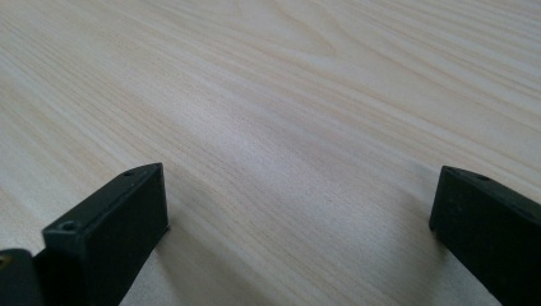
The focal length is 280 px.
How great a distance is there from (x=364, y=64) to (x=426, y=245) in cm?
8.3

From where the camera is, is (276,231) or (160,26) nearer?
(276,231)

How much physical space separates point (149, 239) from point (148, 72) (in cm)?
8.7

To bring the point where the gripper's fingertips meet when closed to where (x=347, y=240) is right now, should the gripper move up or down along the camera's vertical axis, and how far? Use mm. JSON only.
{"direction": "down", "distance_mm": 24}

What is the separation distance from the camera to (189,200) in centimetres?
10.2

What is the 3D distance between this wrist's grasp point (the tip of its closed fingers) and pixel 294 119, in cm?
2.2

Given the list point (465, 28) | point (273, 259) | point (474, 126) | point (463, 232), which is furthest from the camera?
point (465, 28)

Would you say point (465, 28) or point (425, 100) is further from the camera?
point (465, 28)

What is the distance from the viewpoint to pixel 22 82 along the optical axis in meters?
0.128

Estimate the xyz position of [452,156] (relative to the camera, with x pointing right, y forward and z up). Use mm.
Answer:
(73, 110, -1)

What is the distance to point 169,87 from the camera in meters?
0.126

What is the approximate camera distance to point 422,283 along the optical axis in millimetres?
90

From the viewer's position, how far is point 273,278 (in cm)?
9.1

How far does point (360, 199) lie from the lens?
10.2cm

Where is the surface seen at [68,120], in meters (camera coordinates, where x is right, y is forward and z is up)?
(-0.087, 0.118, 0.014)

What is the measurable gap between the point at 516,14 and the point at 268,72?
0.456ft

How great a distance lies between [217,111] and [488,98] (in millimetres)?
121

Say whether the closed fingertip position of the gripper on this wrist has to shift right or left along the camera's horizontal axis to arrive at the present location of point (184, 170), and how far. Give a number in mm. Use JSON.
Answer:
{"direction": "left", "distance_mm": 42}

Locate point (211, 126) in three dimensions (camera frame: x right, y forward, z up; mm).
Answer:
(-25, 116, 11)

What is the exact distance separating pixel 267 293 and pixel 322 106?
0.252 ft

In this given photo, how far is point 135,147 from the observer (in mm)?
112

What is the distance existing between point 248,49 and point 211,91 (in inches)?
1.19

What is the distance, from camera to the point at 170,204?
0.102 meters

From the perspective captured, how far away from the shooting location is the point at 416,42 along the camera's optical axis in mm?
139

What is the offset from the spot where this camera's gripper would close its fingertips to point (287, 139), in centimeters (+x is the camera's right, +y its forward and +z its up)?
(-0.2, 0.1, 1.2)

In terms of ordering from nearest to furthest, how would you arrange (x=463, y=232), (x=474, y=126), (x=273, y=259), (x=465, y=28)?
(x=463, y=232)
(x=273, y=259)
(x=474, y=126)
(x=465, y=28)

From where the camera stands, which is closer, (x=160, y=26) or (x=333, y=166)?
(x=333, y=166)
